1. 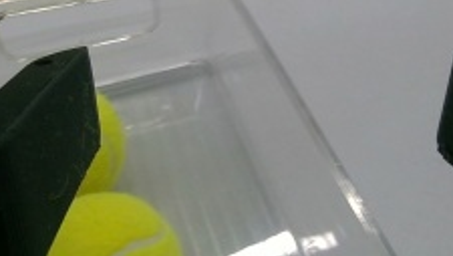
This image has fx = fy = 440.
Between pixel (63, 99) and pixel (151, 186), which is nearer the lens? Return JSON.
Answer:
{"value": "pixel (63, 99)"}
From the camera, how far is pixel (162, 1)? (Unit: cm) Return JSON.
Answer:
{"value_cm": 26.0}
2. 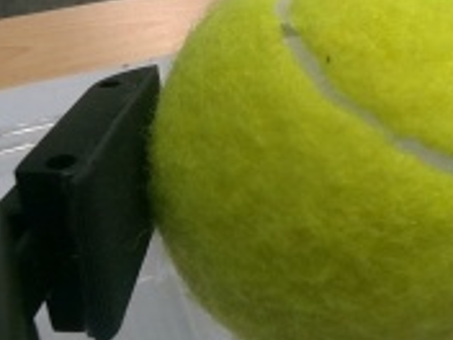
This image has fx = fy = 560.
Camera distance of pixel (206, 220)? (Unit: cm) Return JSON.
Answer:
{"value_cm": 8.5}
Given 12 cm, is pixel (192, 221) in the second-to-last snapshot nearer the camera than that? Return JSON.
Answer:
{"value": false}
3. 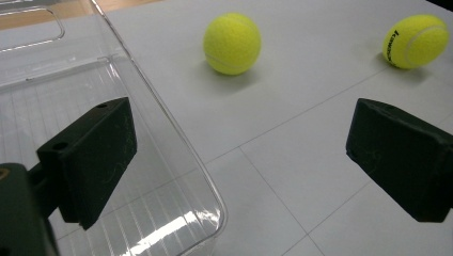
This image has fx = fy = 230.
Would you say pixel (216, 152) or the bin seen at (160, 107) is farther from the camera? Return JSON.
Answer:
{"value": "pixel (216, 152)"}
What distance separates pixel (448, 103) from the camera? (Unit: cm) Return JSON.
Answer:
{"value_cm": 28.8}
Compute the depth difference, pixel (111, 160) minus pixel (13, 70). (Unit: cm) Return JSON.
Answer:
{"value_cm": -17.7}
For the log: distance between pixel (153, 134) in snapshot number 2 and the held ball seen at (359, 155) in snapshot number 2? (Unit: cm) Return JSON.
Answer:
{"value_cm": 4.0}
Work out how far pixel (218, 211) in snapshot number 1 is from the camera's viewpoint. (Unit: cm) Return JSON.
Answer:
{"value_cm": 23.8}
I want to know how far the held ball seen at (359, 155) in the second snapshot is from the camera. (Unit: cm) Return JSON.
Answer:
{"value_cm": 7.2}
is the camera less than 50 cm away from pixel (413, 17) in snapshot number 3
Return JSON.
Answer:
{"value": true}
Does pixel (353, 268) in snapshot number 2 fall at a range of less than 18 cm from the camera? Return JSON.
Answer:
{"value": true}
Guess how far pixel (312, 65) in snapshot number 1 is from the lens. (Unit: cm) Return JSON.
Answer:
{"value_cm": 30.3}
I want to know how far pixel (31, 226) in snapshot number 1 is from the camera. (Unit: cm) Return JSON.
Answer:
{"value_cm": 7.6}
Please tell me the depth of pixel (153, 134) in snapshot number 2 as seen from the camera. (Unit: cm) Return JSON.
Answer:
{"value_cm": 9.8}
